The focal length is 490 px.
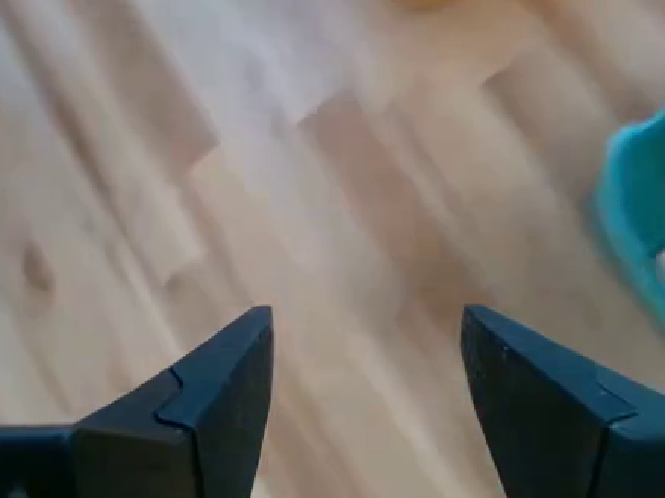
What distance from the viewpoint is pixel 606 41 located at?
0.25 metres

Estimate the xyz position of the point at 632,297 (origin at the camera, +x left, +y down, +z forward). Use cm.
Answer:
(-14.7, 2.4, 24.2)

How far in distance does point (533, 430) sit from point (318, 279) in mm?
205

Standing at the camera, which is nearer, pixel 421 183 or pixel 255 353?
pixel 255 353

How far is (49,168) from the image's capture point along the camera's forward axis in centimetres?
31.9

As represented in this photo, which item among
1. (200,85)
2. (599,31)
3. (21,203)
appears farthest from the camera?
(21,203)

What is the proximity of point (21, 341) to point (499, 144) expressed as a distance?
32.0 cm

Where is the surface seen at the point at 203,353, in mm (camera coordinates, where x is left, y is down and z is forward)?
(21, 17, 82)

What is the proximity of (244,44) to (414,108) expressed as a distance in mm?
110

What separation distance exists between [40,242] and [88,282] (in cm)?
4.6

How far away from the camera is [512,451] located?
8.3 centimetres

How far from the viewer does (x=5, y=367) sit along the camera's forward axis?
0.32 m

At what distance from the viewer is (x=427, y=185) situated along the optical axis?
266 mm

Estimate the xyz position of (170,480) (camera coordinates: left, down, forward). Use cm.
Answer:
(1.8, 2.6, 5.5)

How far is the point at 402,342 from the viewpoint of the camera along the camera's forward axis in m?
0.27

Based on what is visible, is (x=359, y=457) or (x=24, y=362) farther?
(x=24, y=362)

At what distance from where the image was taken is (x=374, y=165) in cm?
27.2

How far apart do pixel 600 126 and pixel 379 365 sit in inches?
6.60

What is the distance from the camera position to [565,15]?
0.25 m

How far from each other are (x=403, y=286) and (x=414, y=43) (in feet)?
0.44

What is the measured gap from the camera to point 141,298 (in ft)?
0.98

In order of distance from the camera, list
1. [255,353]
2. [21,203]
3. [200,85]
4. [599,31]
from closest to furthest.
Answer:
1. [255,353]
2. [599,31]
3. [200,85]
4. [21,203]

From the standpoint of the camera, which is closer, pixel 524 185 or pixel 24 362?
pixel 524 185
